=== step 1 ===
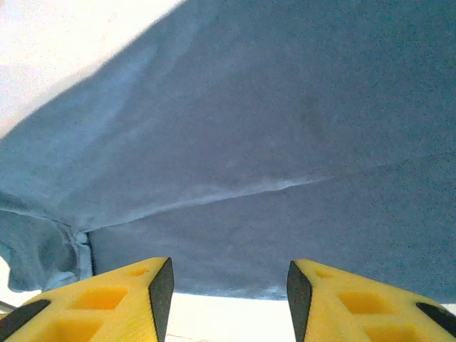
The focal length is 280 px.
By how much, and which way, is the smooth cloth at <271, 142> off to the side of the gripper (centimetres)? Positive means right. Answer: 2.4
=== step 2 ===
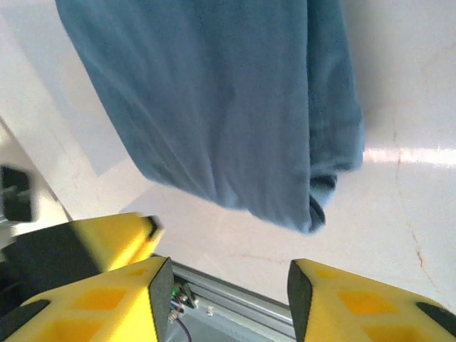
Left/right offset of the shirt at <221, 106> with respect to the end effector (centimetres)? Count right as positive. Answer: -0.6
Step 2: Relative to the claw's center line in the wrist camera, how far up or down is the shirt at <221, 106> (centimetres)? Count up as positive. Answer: 2.9
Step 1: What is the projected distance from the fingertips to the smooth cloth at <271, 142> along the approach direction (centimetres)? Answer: 8.9
